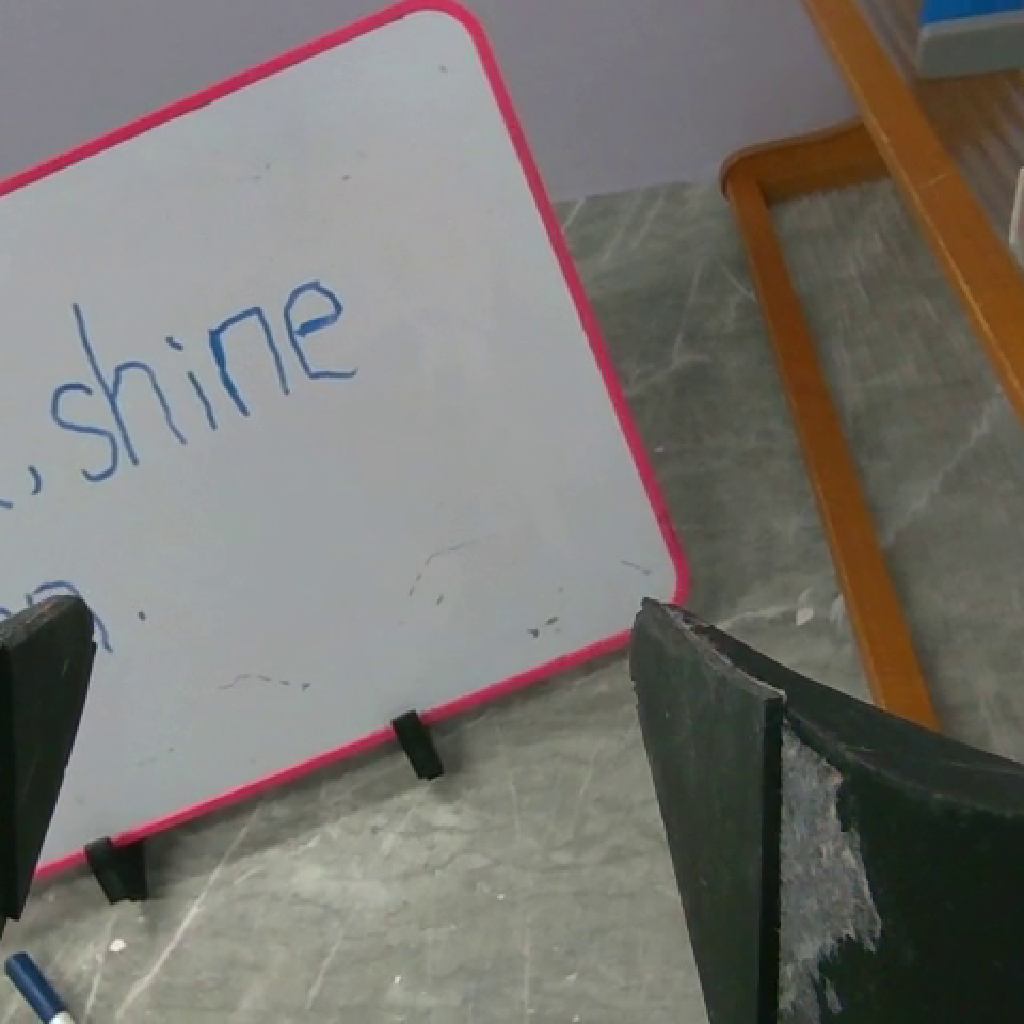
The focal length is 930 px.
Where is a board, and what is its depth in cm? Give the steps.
Location: (201, 389)
Opposite edges: (27, 171), (298, 774)
Size in the image = sqrt((298 - 27)**2 + (774 - 171)**2) = 661 px
Real size ~ 29.7 cm
Distance = focal length * real size / size in the image = 930 * 29.7 / 661 = 41.8 cm
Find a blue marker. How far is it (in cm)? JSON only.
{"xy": [30, 982], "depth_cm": 43.2}
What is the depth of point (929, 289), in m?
0.546
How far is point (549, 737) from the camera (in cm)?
44.2
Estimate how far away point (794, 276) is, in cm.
58.7
